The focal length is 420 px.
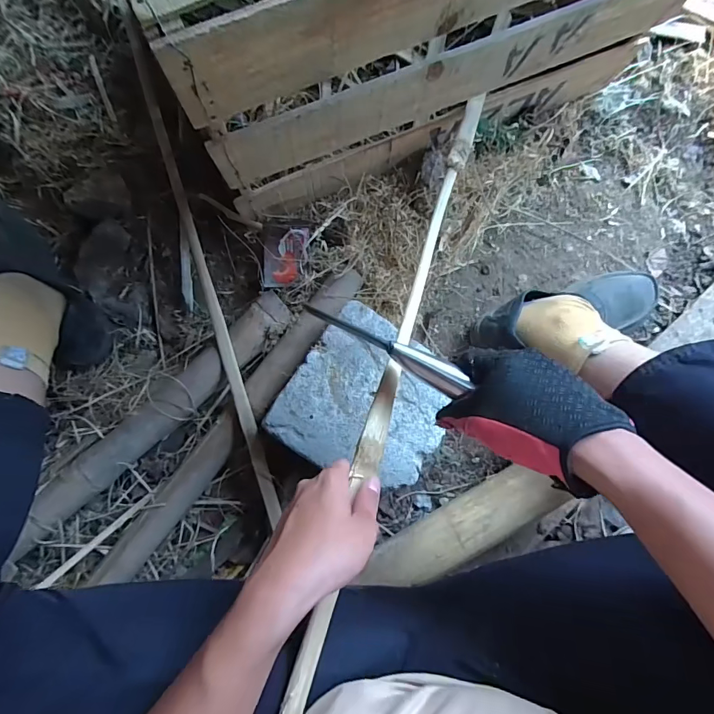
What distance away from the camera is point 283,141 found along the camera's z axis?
44.0 centimetres

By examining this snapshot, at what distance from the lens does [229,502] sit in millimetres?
581

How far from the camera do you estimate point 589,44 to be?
0.50 meters

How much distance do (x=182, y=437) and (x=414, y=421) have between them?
329 millimetres

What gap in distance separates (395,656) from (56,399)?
0.54m

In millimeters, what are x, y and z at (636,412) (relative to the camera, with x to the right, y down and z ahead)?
(282, 56, 423)

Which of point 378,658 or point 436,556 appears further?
point 436,556

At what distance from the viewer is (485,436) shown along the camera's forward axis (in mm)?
324

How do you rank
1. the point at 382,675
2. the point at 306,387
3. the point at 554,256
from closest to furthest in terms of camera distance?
the point at 382,675 → the point at 306,387 → the point at 554,256

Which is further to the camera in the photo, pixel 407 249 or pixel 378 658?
pixel 407 249

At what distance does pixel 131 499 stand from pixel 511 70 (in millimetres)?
727

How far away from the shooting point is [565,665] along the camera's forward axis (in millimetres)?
360

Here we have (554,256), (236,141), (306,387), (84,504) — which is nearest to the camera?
(236,141)

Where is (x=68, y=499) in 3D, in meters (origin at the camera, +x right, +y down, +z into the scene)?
(-0.378, 0.187, 0.550)

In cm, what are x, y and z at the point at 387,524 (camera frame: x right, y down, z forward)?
(4.3, 23.7, 59.4)

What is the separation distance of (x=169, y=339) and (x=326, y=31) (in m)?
0.45

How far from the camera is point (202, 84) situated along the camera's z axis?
326 millimetres

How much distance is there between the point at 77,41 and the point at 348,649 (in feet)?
2.83

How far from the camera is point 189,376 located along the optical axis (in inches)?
22.08

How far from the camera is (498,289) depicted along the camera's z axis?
63.0 centimetres

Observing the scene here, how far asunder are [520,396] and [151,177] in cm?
60.4

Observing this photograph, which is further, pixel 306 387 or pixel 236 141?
pixel 306 387

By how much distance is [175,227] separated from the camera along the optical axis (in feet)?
2.07
